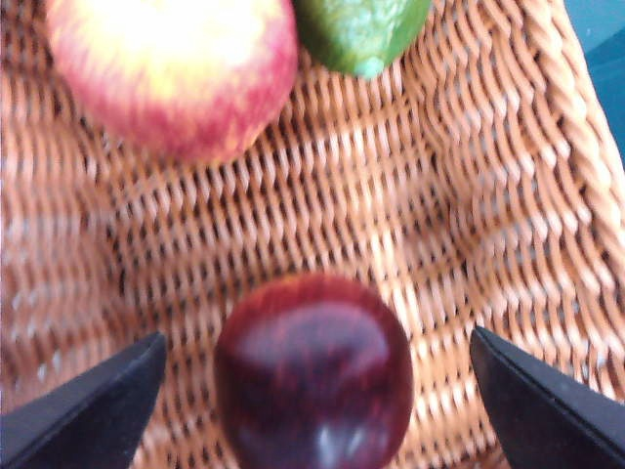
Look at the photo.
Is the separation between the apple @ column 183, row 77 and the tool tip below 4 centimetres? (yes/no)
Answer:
No
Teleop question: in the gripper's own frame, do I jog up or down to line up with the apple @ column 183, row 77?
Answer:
It's up.
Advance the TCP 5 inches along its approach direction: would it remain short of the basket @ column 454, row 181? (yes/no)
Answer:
No
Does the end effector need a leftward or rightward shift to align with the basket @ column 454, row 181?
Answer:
Should be right.
